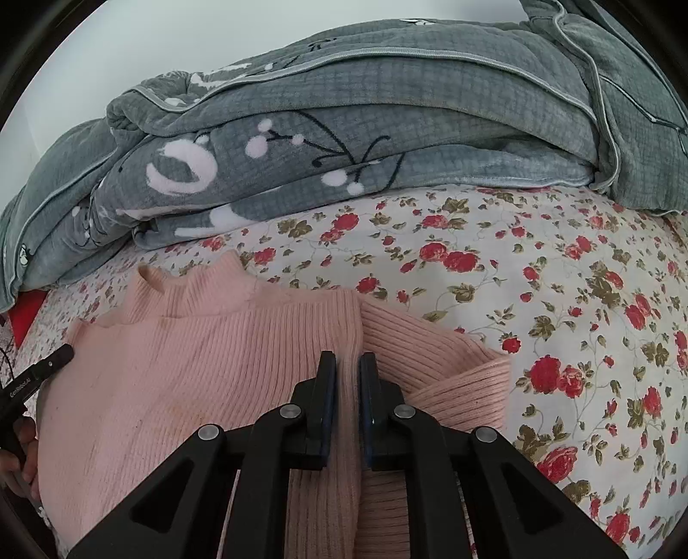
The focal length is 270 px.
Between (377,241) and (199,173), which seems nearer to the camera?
(377,241)

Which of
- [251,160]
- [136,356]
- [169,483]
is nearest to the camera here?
[169,483]

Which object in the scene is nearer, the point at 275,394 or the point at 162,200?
the point at 275,394

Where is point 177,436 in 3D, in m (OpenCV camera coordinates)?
(-0.086, 0.072, 0.098)

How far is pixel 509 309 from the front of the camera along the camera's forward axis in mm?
130

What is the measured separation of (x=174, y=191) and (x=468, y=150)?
0.969 feet

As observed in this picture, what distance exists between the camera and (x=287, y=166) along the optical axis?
217 mm

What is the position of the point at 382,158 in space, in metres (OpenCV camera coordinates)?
(0.030, -0.120, 0.214)

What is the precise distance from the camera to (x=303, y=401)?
8.5 cm

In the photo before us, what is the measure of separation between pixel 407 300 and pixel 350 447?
90mm

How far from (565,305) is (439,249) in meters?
0.094

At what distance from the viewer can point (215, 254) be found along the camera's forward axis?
236mm

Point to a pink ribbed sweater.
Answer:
[193, 366]

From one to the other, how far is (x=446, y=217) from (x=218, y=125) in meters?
0.238

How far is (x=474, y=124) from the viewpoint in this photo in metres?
0.181

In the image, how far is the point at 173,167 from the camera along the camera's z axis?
20.9 centimetres

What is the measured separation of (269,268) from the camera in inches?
7.94

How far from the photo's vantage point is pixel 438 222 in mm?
191

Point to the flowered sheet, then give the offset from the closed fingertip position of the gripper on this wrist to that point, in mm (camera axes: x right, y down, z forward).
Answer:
(559, 280), offset (136, -45, 4)

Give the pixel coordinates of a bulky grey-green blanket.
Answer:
(387, 128)
